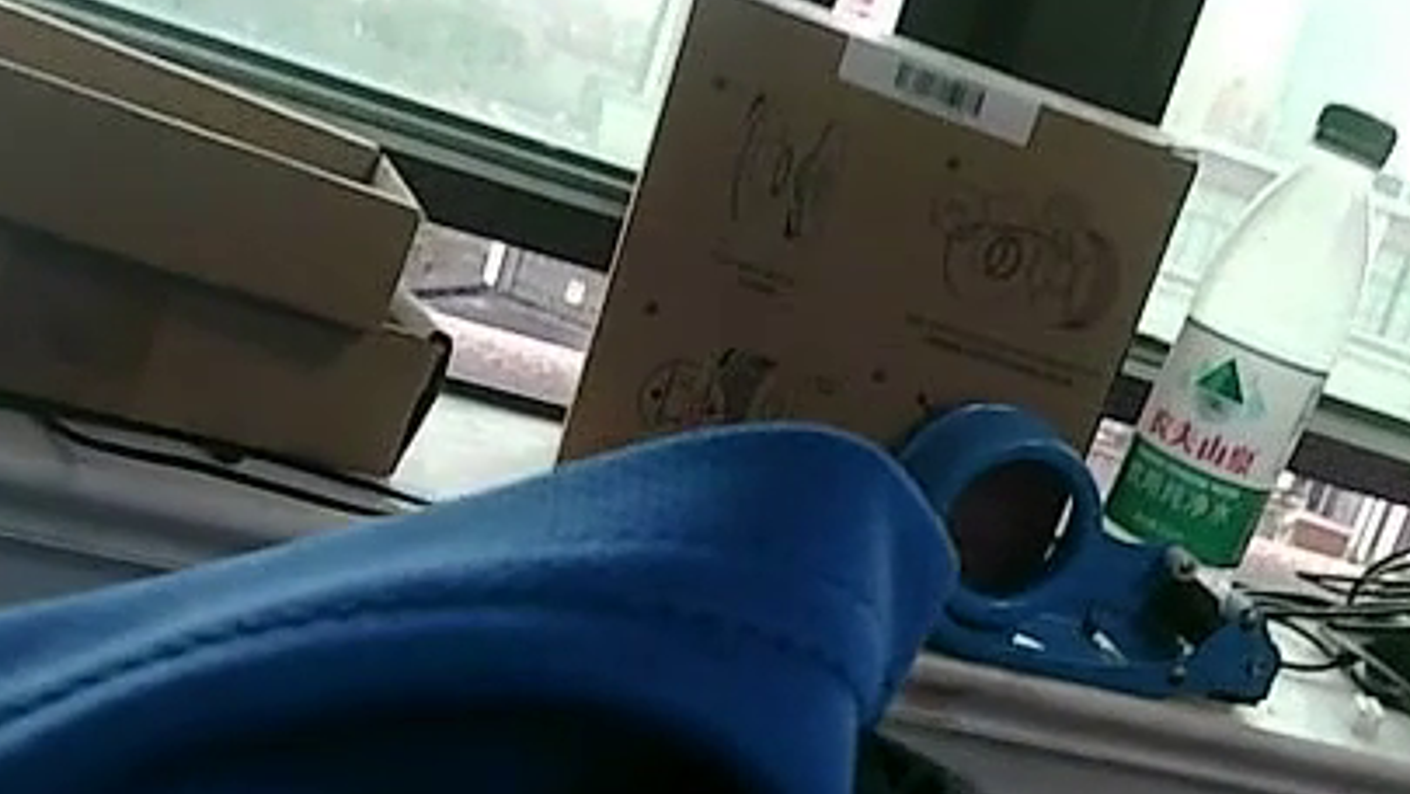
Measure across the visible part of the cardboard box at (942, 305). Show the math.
True size ≈ 19.7 cm
Opposite edges: (630, 210), (1120, 359)
Size in pixels = √((1120 − 630)² + (359 − 210)²) = 512 px
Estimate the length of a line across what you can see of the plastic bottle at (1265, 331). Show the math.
True size ≈ 6.5 cm
Opposite edges: (1196, 300), (1332, 361)
Size in pixels = √((1332 − 1196)² + (361 − 300)²) = 149 px
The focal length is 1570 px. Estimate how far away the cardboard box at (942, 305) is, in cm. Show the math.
Distance from the camera = focal length × true size ÷ size in pixels = 1570 × 19.7 ÷ 512 = 60.4 cm
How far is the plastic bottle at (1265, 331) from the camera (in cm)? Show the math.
Distance from the camera = focal length × true size ÷ size in pixels = 1570 × 6.5 ÷ 149 = 68.5 cm
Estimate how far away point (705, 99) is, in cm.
53.8
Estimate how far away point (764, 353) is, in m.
0.580
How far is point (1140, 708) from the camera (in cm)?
58.8
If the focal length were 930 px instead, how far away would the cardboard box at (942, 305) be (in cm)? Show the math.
Distance from the camera = focal length × true size ÷ size in pixels = 930 × 19.7 ÷ 512 = 35.8 cm
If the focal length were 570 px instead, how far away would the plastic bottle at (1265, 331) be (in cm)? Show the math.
Distance from the camera = focal length × true size ÷ size in pixels = 570 × 6.5 ÷ 149 = 24.9 cm
